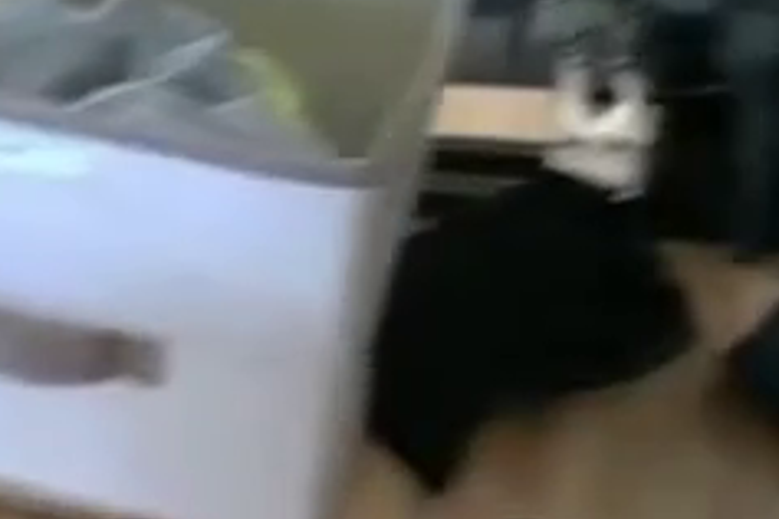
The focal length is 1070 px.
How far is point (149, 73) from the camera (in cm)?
45.7
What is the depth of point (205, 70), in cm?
45.0
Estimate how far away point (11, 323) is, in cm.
41.4
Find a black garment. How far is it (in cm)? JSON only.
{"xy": [537, 303], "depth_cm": 53.8}
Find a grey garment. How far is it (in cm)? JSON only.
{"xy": [126, 57], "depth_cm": 46.7}
